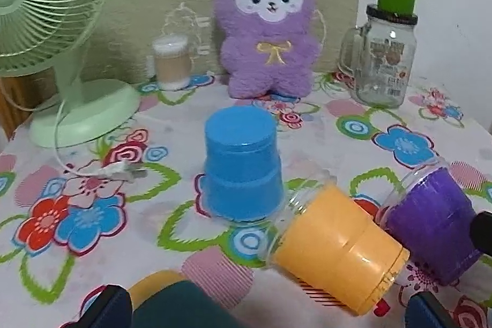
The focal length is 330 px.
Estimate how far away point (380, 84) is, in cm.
41.7
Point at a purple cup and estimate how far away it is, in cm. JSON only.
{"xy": [432, 226], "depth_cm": 21.3}
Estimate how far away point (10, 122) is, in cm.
43.3
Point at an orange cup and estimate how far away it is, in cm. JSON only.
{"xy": [338, 248], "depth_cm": 19.1}
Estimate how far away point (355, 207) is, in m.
0.205
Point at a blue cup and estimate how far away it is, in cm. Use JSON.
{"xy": [241, 169], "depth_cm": 23.7}
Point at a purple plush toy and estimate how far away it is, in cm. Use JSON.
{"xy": [266, 29], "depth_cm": 39.1}
